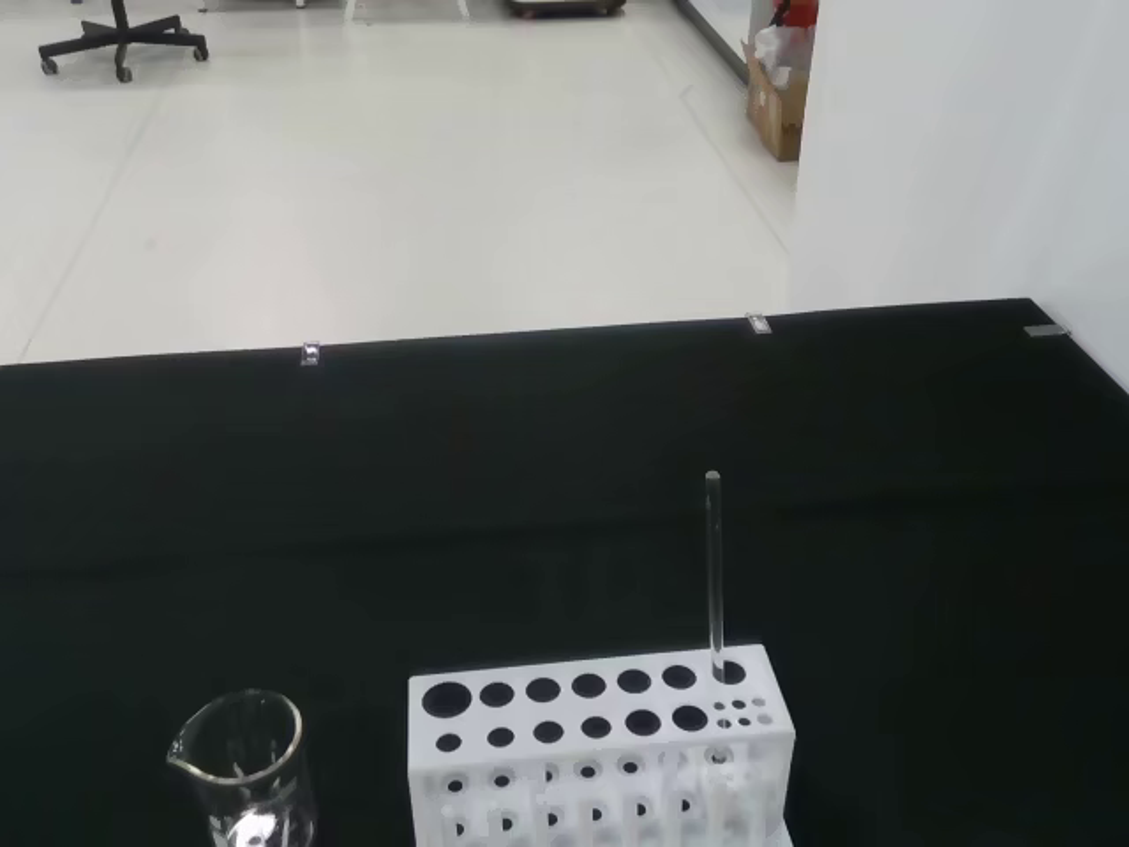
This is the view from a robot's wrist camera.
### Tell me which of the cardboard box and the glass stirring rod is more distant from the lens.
the cardboard box

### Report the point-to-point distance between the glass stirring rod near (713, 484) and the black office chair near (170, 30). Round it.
4.35 meters

